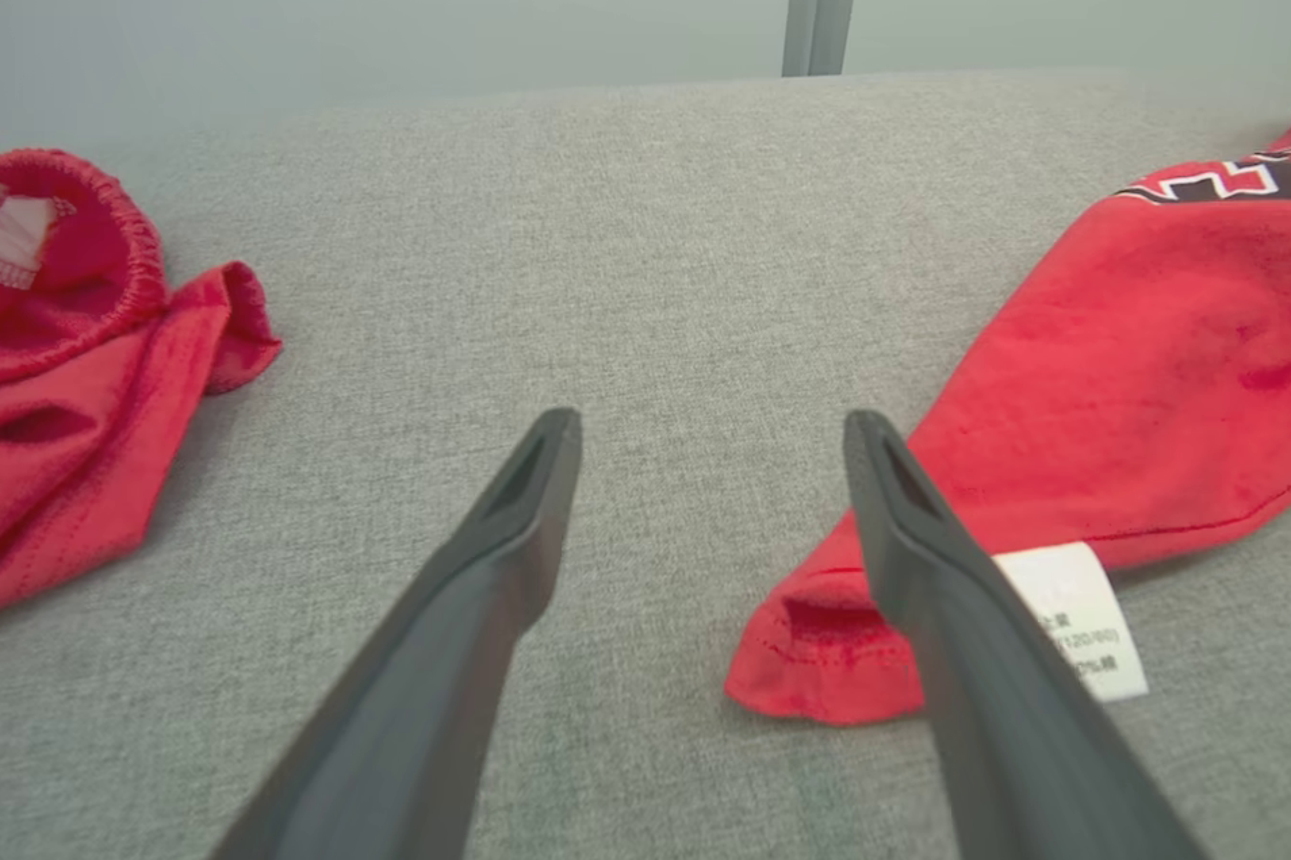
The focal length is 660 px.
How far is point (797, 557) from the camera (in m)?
0.158
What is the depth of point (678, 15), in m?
0.630
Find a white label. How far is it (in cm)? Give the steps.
Position in the image: (1054, 574)
Edges: (1038, 549), (1141, 694)
Size in pixels = √((1141 - 1038)² + (694 - 549)²) = 178 px
Physical size ≈ 3.3 cm
Depth = focal length · physical size / size in pixels = 660 · 3.3 / 178 = 12.2 cm
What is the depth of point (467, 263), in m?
0.233
